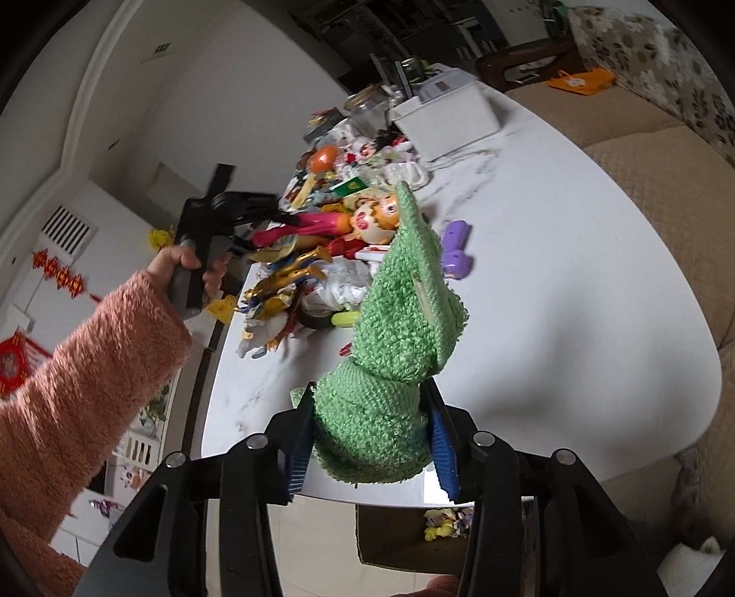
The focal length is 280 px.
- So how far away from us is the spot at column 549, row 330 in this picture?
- 0.206 meters
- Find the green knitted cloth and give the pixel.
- column 399, row 321
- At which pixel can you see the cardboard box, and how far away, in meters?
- column 413, row 532, 0.673 meters
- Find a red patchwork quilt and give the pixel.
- not in this picture
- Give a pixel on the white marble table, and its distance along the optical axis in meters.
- column 573, row 299, 0.201 meters
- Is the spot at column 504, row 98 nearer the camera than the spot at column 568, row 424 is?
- no
